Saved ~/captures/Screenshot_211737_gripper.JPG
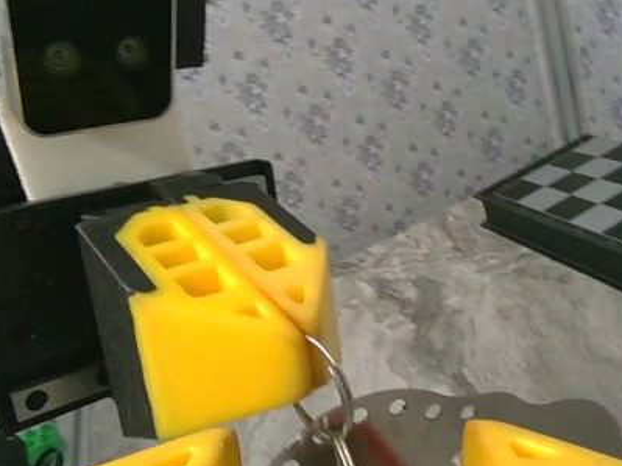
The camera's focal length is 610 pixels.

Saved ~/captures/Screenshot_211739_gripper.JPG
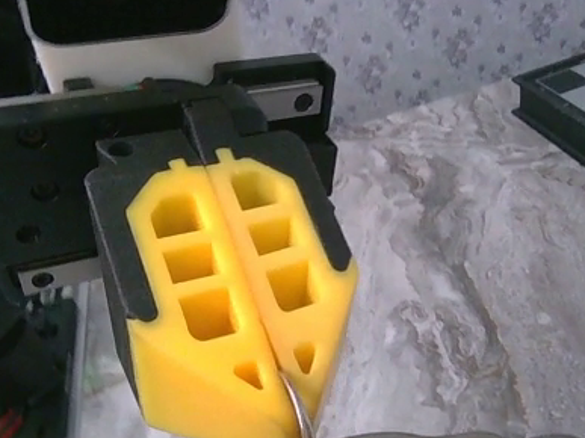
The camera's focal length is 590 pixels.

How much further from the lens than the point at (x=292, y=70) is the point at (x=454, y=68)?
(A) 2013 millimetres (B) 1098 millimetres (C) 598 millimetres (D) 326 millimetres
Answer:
C
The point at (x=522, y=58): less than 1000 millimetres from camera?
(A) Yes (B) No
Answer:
A
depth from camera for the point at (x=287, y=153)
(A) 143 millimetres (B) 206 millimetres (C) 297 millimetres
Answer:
A
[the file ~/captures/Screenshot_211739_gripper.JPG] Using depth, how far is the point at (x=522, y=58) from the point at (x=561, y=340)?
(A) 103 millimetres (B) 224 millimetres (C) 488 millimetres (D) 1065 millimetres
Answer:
C
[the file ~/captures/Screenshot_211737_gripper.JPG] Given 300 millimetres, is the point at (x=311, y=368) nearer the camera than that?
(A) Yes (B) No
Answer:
A
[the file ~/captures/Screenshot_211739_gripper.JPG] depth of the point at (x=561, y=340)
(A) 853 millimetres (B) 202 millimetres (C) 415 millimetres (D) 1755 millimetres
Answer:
C
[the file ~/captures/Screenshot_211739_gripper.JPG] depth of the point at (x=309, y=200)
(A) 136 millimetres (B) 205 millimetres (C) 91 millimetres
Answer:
A
